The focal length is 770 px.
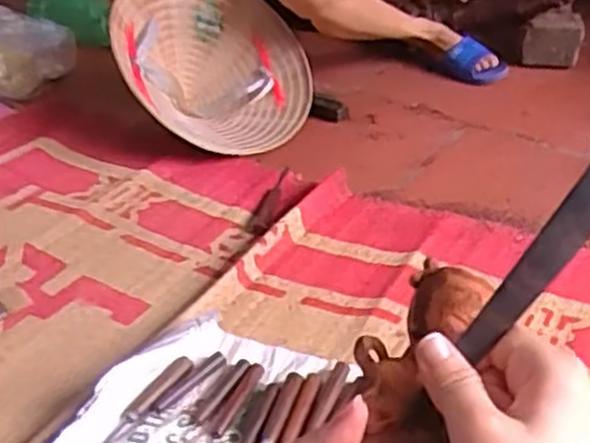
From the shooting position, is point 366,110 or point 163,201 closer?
point 163,201

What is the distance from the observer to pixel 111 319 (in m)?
1.05

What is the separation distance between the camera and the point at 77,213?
1260mm

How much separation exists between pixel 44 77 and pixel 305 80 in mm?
515

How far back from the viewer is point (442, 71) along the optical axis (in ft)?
5.50

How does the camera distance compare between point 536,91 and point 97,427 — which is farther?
point 536,91

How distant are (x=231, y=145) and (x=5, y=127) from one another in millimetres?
425

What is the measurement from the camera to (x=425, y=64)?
166.9cm

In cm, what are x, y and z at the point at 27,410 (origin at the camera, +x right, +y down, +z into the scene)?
(-30.9, 22.0, 90.8)

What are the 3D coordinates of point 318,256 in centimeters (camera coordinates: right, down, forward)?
(3.7, 5.4, 116.3)

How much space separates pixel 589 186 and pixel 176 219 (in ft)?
3.17

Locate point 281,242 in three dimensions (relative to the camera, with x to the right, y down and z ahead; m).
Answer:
(-0.020, 0.033, 1.160)

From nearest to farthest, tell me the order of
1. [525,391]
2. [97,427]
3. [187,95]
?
1. [525,391]
2. [97,427]
3. [187,95]

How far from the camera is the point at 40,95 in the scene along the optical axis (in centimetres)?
157.4

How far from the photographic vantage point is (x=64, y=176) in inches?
53.04

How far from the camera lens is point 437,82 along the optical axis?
1.63 meters

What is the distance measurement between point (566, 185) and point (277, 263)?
1.677 ft

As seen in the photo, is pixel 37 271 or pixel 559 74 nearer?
pixel 37 271

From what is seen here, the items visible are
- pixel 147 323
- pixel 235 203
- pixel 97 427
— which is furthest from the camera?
pixel 235 203

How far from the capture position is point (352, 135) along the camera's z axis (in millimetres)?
1467

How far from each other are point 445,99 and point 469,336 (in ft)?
4.30

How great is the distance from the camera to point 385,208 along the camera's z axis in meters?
1.25

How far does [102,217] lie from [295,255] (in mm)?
334
